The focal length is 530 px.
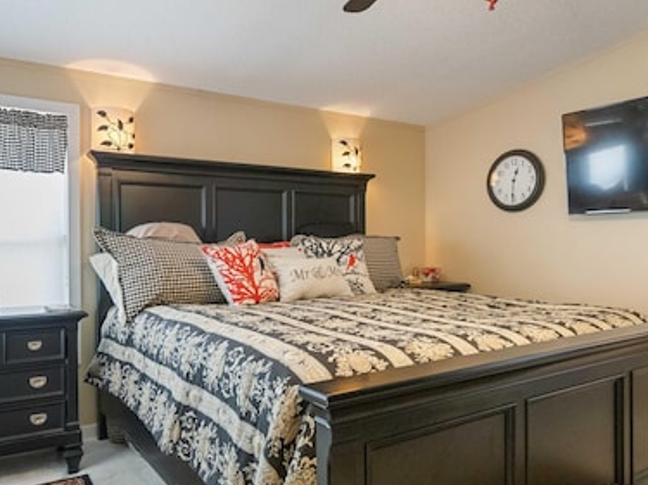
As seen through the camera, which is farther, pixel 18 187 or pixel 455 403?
pixel 18 187

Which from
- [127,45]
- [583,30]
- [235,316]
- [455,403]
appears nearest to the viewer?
[455,403]

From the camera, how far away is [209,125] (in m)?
3.71

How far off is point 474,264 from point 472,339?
9.72ft

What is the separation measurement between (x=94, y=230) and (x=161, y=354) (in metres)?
1.25

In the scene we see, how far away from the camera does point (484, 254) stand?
15.0 ft

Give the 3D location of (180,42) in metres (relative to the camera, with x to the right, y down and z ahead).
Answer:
(-0.83, -1.15, 3.03)

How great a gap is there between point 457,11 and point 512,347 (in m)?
2.14

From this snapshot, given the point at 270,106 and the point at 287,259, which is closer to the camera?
the point at 287,259

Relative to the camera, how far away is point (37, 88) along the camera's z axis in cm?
303

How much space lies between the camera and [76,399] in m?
2.65

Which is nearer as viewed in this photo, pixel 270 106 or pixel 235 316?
pixel 235 316

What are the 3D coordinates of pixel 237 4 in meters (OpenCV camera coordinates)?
(-0.46, -1.23, 2.78)

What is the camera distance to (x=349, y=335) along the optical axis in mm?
1786

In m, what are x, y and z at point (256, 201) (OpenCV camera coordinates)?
(-0.50, -0.29, 3.80)

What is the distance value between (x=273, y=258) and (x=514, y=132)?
238 centimetres

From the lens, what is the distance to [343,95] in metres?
4.07

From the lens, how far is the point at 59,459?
2.72 metres

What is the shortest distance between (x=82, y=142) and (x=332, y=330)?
2.20 meters

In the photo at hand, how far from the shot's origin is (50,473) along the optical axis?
8.41ft

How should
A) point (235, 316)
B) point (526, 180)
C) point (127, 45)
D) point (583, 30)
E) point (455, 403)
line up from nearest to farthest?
point (455, 403) → point (235, 316) → point (127, 45) → point (583, 30) → point (526, 180)

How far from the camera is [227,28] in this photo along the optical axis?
298 centimetres

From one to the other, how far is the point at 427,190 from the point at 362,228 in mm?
987
